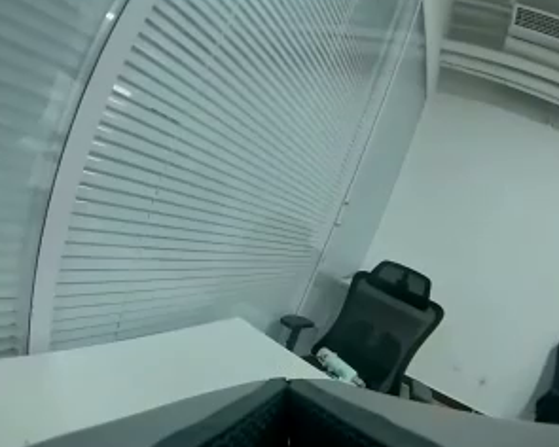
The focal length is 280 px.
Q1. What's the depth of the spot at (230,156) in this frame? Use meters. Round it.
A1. Maybe 0.56 m.

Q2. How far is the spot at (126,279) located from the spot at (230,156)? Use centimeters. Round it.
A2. 30 cm

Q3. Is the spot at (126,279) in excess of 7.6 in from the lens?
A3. Yes

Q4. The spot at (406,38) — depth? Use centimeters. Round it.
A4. Around 112 cm.

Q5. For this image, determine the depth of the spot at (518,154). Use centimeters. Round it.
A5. About 171 cm.

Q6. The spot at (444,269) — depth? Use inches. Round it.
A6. The camera is 73 in from the spot at (444,269).

